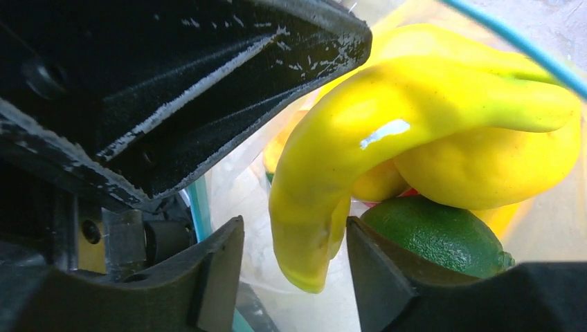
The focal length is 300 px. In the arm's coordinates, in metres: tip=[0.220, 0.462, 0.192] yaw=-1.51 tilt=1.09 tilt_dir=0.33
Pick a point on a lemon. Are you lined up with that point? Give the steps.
Lemon: at (498, 166)
Going straight down, the gripper lands at: (295, 222)
Offset right in the image ≈ 0.087 m
Offset up in the image ≈ 0.020 m
Image right, in the arm's axes = (cos(yaw), sin(yaw)) = (cos(-1.51), sin(-1.51)) = (0.061, -0.998)
Image up, in the arm's axes = (-sin(yaw), cos(yaw)) = (0.998, 0.061)
Move = offset right × image right + offset up × image up = 0.087 × (0.061, -0.998) + 0.020 × (0.998, 0.061) = (0.025, -0.086) m
New position = tip + move = (0.220, 0.462) + (0.025, -0.086) = (0.245, 0.376) m
Distance to move = √(0.025² + (-0.086)²) = 0.090 m
Lined up (within 0.02 m)? 0.090 ≥ 0.02, so no
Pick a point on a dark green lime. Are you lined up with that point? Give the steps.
Dark green lime: at (435, 232)
Going straight down, the gripper lands at: (295, 222)
Offset right in the image ≈ 0.062 m
Offset up in the image ≈ -0.005 m
Image right, in the arm's axes = (cos(yaw), sin(yaw)) = (cos(-1.51), sin(-1.51)) = (0.061, -0.998)
Image up, in the arm's axes = (-sin(yaw), cos(yaw)) = (0.998, 0.061)
Move = offset right × image right + offset up × image up = 0.062 × (0.061, -0.998) + (-0.005) × (0.998, 0.061) = (-0.001, -0.062) m
New position = tip + move = (0.220, 0.462) + (-0.001, -0.062) = (0.219, 0.400) m
Distance to move = √((-0.001)² + (-0.062)²) = 0.062 m
Lined up (within 0.02 m)? 0.062 ≥ 0.02, so no
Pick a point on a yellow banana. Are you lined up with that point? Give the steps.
Yellow banana: at (387, 124)
Going straight down, the gripper lands at: (295, 222)
Offset right in the image ≈ 0.055 m
Offset up in the image ≈ 0.028 m
Image right, in the arm's axes = (cos(yaw), sin(yaw)) = (cos(-1.51), sin(-1.51)) = (0.061, -0.998)
Image up, in the arm's axes = (-sin(yaw), cos(yaw)) = (0.998, 0.061)
Move = offset right × image right + offset up × image up = 0.055 × (0.061, -0.998) + 0.028 × (0.998, 0.061) = (0.031, -0.053) m
New position = tip + move = (0.220, 0.462) + (0.031, -0.053) = (0.251, 0.409) m
Distance to move = √(0.031² + (-0.053)²) = 0.061 m
Lined up (within 0.02 m)? 0.061 ≥ 0.02, so no
